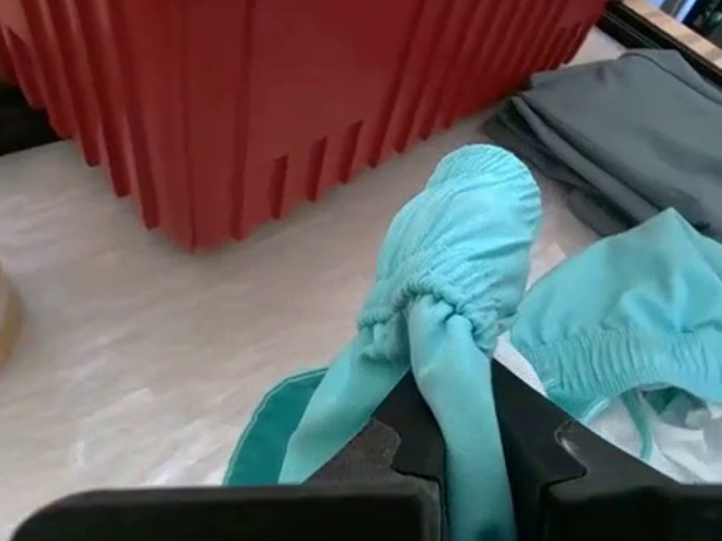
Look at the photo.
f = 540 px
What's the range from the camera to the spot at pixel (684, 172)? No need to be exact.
Around 18 inches.

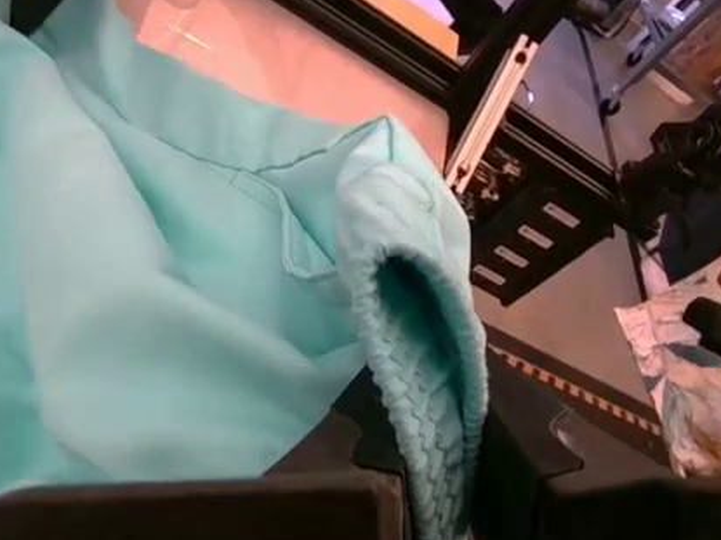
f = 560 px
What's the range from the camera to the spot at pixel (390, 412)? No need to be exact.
Around 3 inches.

